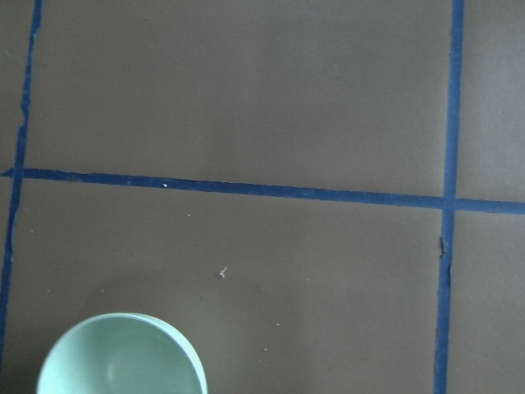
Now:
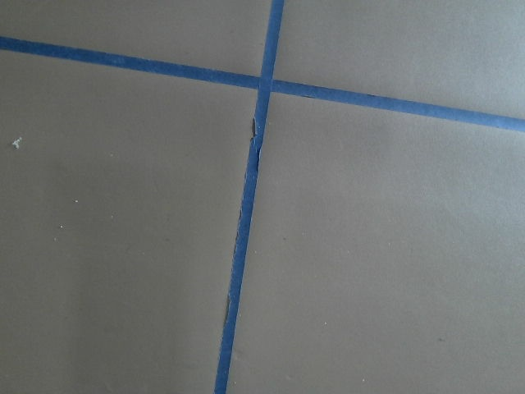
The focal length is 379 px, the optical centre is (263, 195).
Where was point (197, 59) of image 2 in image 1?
[381, 186]
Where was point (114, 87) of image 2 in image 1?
[306, 217]
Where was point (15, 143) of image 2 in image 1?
[221, 273]
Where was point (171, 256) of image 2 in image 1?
[371, 376]
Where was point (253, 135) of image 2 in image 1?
[442, 253]
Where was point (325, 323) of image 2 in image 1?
out of view
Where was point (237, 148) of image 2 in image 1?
[427, 266]
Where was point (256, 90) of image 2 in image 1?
[440, 210]
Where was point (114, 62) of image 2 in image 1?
[305, 195]
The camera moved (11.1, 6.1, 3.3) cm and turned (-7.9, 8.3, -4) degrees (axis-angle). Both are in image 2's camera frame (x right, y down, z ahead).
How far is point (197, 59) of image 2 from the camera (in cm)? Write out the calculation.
Match in image 1: (381, 186)
Lens distortion: small
Without the rotation = (381, 186) rotated by (7.9, -8.3, 4) degrees = (326, 141)
Parallax in x = 326 - 197 = 129 px
Pixels from centre = 326 - 263 = 63 px
Depth = (focal length · move right - pixels from centre · move ahead) / parallax = (379 · 11.1 - 63 · 3.3) / 129 = (4206.9 - 207.9) / 129 = 3999 / 129 = 31.0 cm
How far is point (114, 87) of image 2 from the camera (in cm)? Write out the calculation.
Match in image 1: (306, 217)
Lens distortion: small
Without the rotation = (306, 217) rotated by (7.9, -8.3, 4) degrees = (251, 166)
Parallax in x = 251 - 114 = 137 px
Pixels from centre = 251 - 263 = -12 px
Depth = (focal length · move right - pixels from centre · move ahead) / parallax = (379 · 11.1 - (-12) · 3.3) / 137 = (4206.9 - (-39.6)) / 137 = 4246.5 / 137 = 31.0 cm
